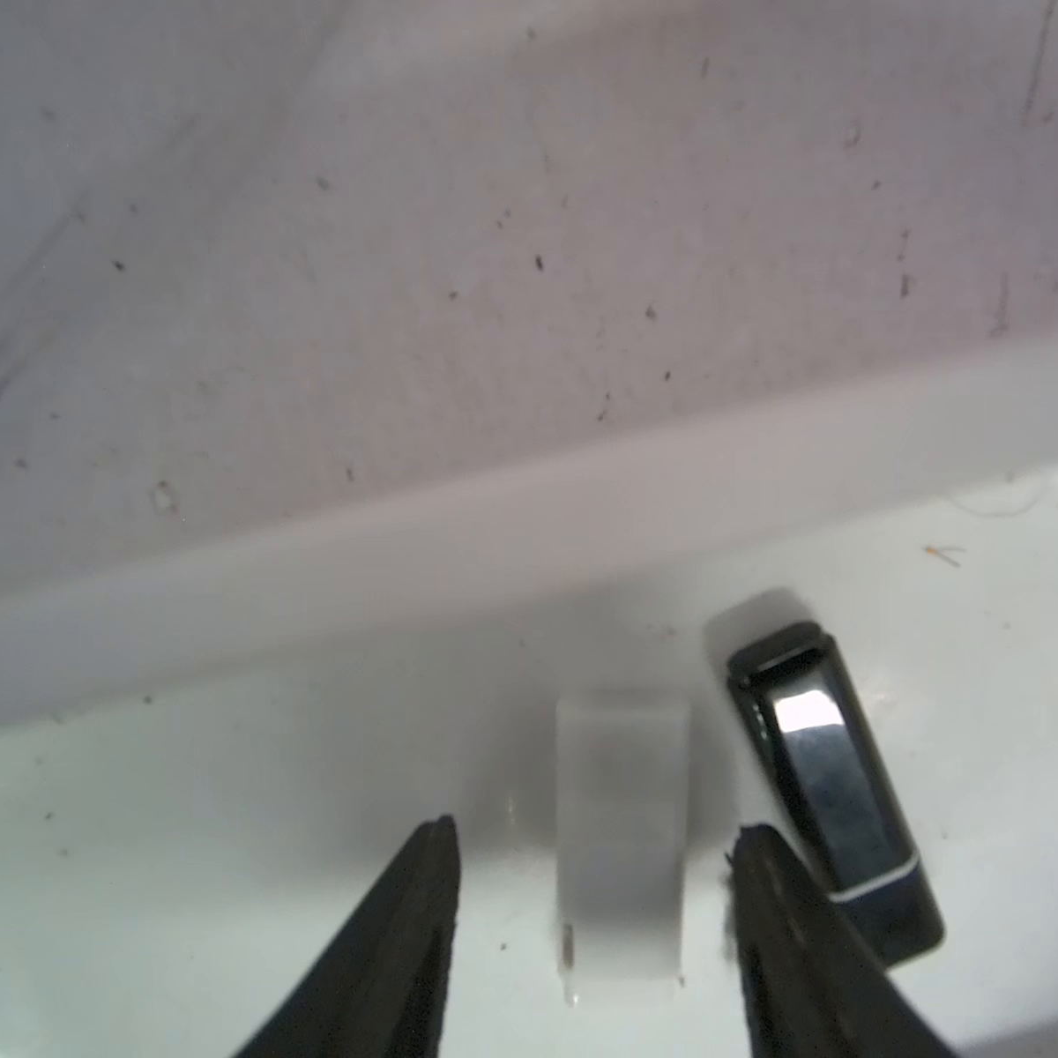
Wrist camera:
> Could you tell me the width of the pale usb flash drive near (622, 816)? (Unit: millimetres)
21 millimetres
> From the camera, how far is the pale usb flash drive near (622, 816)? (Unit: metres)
0.096 metres
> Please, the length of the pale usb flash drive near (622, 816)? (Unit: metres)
0.049 metres
